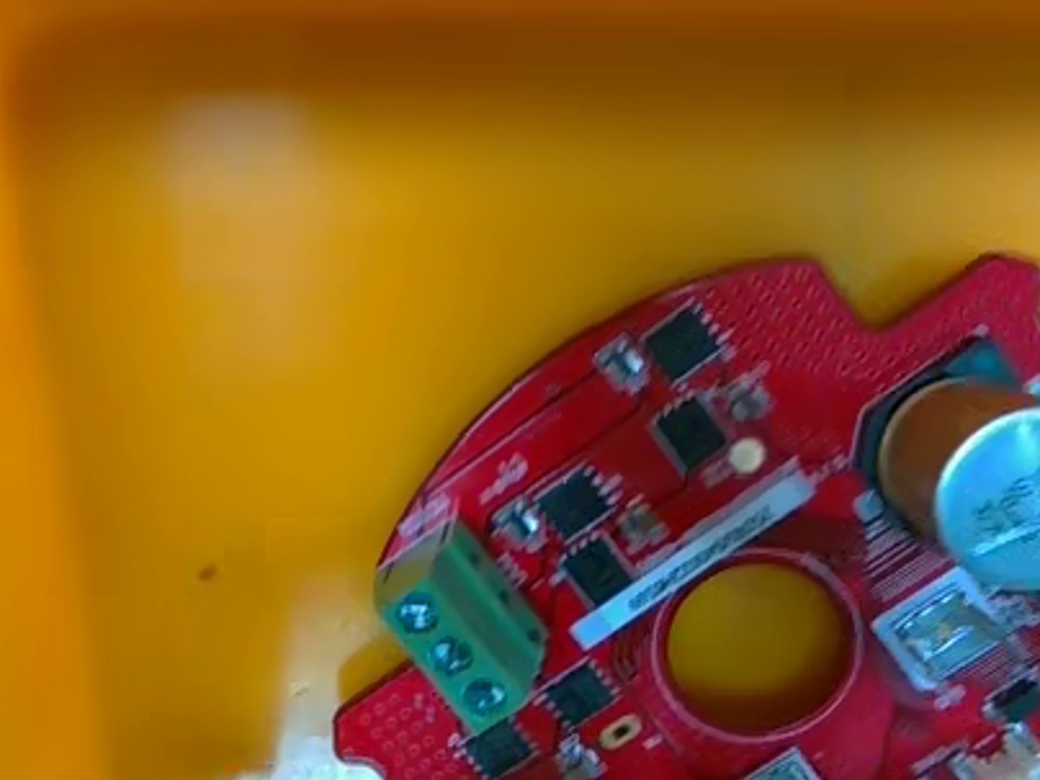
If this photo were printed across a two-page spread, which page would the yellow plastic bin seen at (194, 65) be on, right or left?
Left.
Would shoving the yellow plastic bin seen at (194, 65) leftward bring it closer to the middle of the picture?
No.
